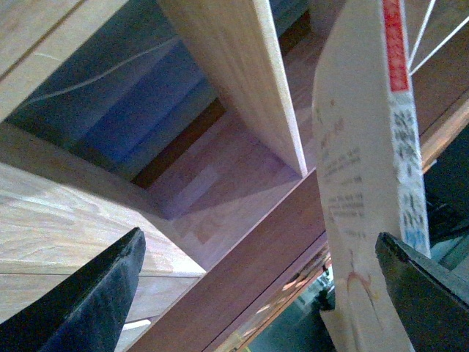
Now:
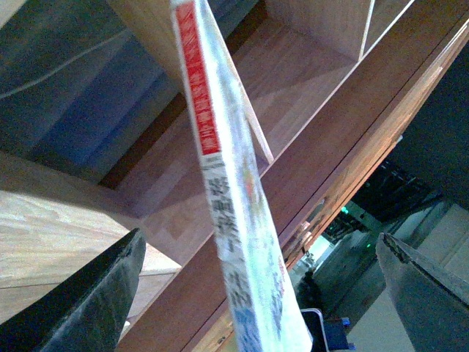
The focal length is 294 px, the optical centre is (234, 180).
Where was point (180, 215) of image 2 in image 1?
[209, 220]
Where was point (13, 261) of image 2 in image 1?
[61, 249]
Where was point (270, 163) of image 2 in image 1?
[303, 177]
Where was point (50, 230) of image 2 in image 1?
[91, 223]
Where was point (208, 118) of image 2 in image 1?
moved
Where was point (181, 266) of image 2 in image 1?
[205, 271]
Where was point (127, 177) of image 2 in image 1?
[160, 178]
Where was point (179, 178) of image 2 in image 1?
[211, 184]
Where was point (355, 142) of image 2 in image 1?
hidden
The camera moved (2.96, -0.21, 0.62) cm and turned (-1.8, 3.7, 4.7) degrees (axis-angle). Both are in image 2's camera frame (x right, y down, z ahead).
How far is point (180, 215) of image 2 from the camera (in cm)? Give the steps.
Same point in image 1: (209, 220)
Lens distortion: small
With the camera's turn undone = (209, 220) rotated by (1.8, -3.7, -4.7) degrees = (193, 214)
Disparity in x = 193 - 180 = 13 px
Pixels from centre = 193 - 234 = -41 px
Depth = (focal length × move right - pixels from centre × move ahead) / disparity = (294 × 2.96 - (-41) × 0.62) / 13 = (870.24 - (-25.42)) / 13 = 895.66 / 13 = 68.9 cm
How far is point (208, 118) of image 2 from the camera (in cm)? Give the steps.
Same point in image 1: it moved, so can't triangulate
Estimated depth ≈ 9.3 cm
